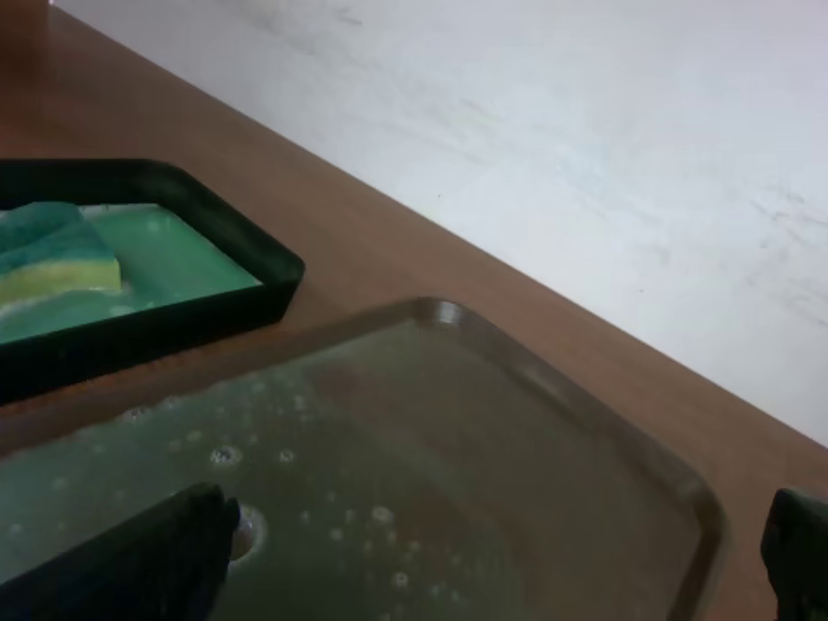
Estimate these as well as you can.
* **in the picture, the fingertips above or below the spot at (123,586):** Above.
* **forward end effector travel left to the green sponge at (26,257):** 23.3 centimeters.
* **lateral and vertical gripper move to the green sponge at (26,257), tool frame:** 27.6 centimeters to the left, 3.6 centimeters down.
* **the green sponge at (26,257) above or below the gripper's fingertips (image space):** Above.
